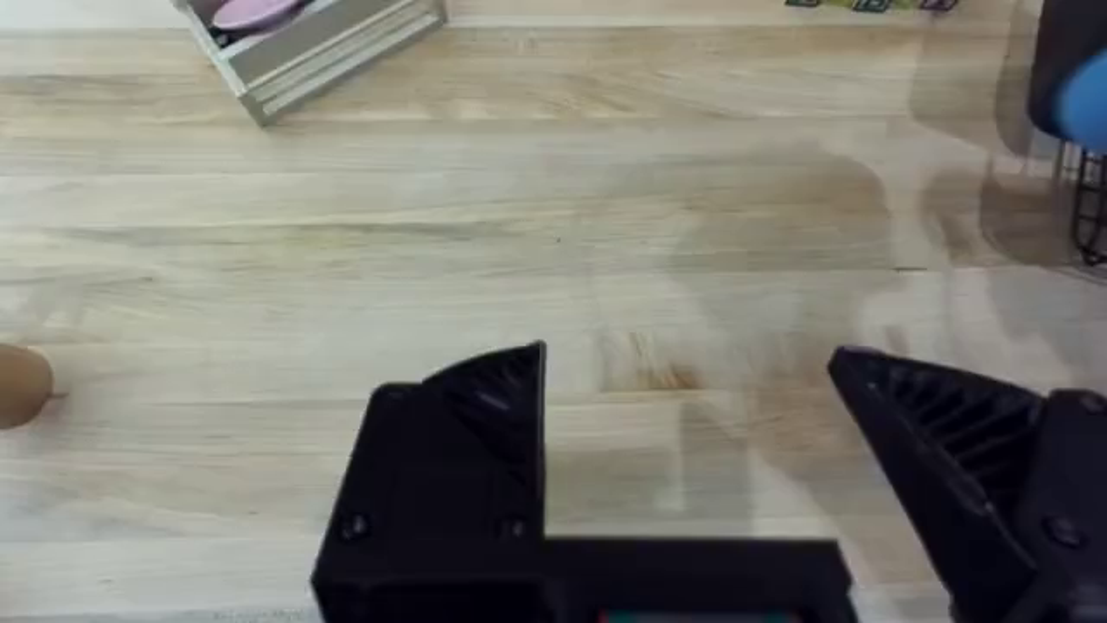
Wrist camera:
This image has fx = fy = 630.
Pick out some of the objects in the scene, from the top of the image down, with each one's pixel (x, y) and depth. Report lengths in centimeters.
- gray wooden crate: [272, 73]; 51.0 cm
- black wire basket: [1088, 224]; 51.1 cm

